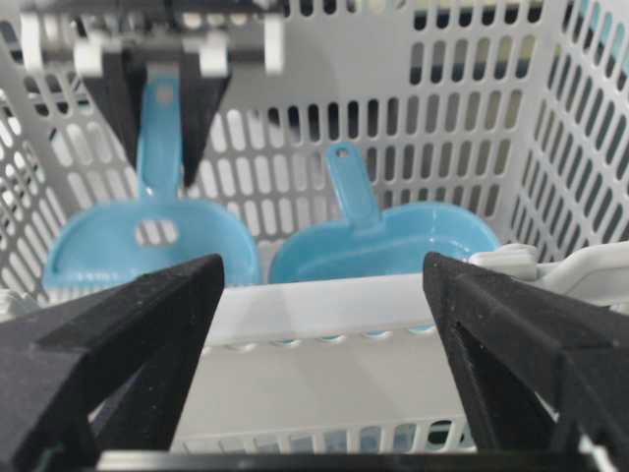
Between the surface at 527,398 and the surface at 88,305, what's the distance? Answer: 8.2 centimetres.
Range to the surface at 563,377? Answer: 8.4 centimetres.
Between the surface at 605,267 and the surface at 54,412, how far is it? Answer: 16.3 centimetres.
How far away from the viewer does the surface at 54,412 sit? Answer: 7.9 centimetres.
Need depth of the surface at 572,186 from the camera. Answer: 42.3 centimetres.
